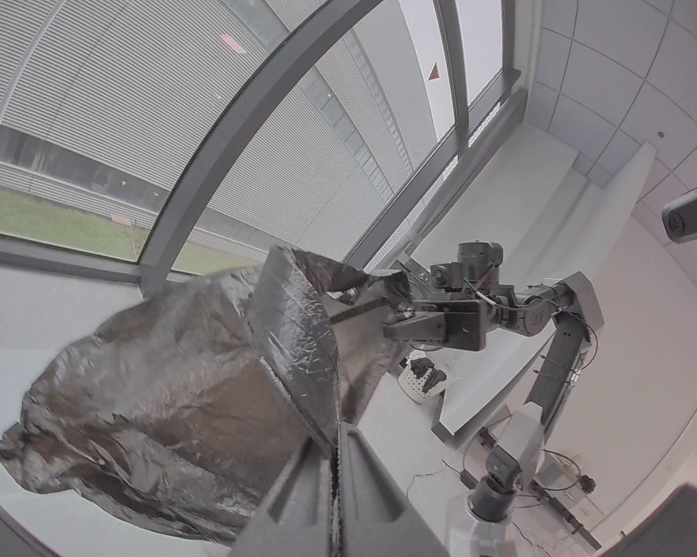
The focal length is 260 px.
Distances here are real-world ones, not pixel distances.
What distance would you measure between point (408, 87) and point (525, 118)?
174.5cm

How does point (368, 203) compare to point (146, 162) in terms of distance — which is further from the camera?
point (368, 203)

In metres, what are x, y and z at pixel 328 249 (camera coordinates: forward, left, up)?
(1.846, 0.142, 0.211)

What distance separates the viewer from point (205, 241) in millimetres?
1076

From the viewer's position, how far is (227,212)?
42.00 inches

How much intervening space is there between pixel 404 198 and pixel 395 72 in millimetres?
964

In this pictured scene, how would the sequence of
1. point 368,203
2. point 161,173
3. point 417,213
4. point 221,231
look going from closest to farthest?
point 161,173
point 221,231
point 368,203
point 417,213

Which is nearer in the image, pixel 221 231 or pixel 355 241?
pixel 221 231

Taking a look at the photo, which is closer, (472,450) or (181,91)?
(181,91)

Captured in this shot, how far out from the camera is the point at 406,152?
5.493 ft

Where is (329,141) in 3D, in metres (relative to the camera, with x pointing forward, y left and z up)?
(1.189, 0.088, 0.682)

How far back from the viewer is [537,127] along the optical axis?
2.009 m

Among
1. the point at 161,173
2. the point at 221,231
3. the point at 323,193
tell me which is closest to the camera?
the point at 161,173

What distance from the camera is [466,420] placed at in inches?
58.63

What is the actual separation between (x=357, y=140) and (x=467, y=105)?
1.090 m

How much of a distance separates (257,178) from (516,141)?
2.458 metres

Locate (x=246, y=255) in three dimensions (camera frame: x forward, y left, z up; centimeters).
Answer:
(132.4, 55.4, 13.0)

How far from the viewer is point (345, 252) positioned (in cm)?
204.7

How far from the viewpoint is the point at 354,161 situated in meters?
1.407

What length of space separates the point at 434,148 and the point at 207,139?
1.743 meters

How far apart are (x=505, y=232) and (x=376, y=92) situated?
1.672 m

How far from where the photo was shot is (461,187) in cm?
210.7

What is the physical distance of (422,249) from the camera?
2.256 meters
